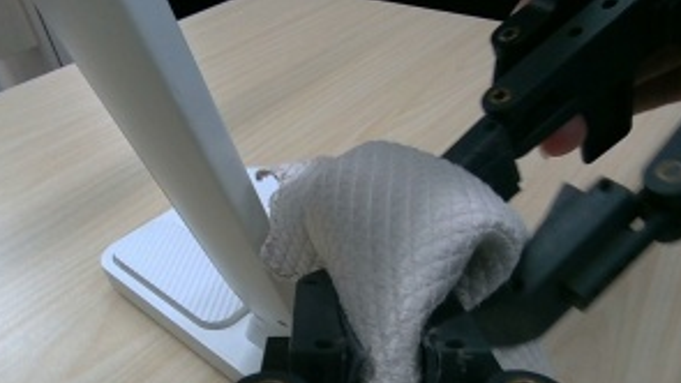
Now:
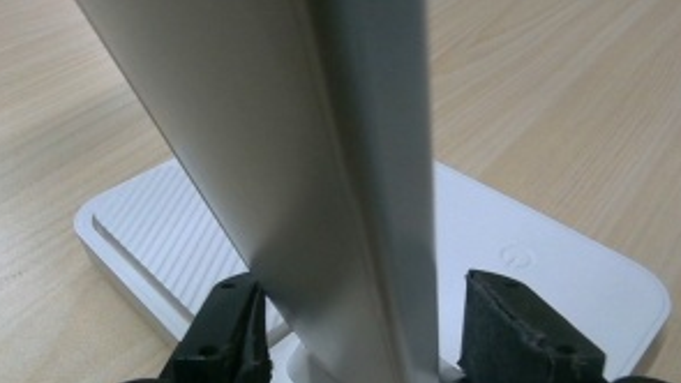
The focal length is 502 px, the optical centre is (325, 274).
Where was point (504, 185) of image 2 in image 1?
hidden
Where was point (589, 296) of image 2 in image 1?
hidden
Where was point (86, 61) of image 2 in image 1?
[102, 140]
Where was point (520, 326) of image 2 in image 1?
on the gripper
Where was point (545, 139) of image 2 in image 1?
hidden
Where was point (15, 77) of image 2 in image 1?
[48, 155]
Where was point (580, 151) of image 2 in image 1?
hidden
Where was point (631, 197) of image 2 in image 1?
hidden
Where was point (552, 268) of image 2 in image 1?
hidden
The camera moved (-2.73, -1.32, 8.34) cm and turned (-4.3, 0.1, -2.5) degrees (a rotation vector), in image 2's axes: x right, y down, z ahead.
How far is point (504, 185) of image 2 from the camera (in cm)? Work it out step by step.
Same point in image 1: hidden, so can't triangulate
Depth ~ 20.7 cm
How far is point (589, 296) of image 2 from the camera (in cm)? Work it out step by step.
Same point in image 1: hidden, so can't triangulate
Depth ~ 14.8 cm
